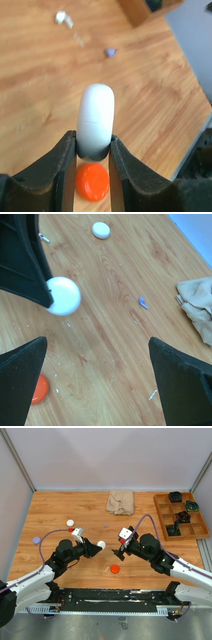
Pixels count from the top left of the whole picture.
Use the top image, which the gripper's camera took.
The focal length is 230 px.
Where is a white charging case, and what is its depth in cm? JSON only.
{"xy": [95, 120], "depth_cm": 12.2}
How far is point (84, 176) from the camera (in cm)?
28.1
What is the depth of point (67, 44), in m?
0.36
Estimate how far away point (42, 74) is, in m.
0.31
